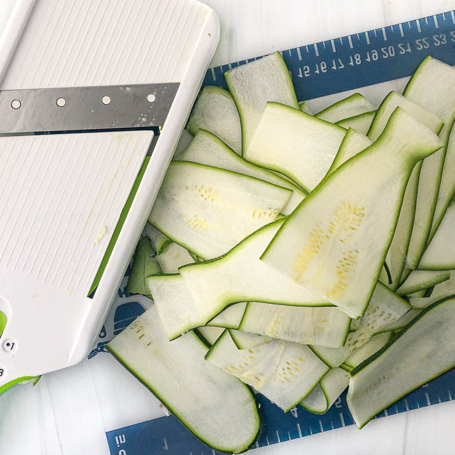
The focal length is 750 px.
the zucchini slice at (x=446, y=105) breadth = 3 cm.
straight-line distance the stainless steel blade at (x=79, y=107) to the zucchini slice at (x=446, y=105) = 19 cm.
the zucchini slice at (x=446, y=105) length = 11 cm.
